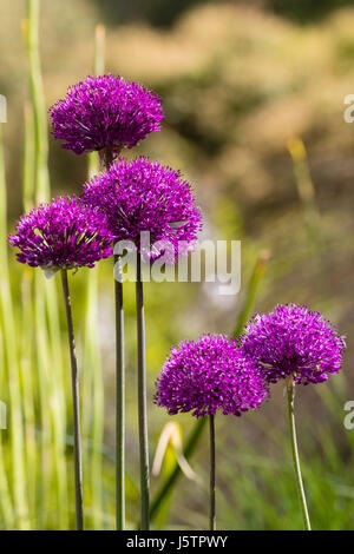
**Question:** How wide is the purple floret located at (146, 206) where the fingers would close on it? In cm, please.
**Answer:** roughly 8.4 cm

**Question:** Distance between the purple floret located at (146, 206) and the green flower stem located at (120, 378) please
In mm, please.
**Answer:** roughly 130 mm

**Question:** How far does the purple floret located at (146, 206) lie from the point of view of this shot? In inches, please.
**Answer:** roughly 31.8 in

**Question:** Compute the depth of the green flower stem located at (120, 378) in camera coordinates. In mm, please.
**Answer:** roughly 837 mm

